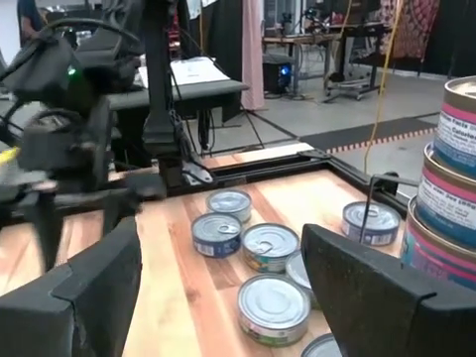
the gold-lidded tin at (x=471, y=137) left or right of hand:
Right.
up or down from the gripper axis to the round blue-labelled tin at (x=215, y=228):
Down.
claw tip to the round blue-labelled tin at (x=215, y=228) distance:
431 mm.
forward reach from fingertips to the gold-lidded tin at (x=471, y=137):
71 mm.
